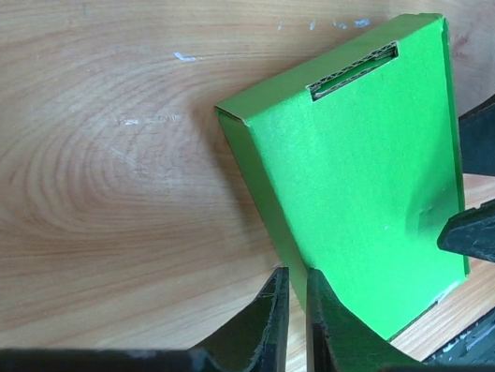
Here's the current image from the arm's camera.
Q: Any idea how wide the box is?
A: 84 mm
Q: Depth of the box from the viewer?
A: 131 mm
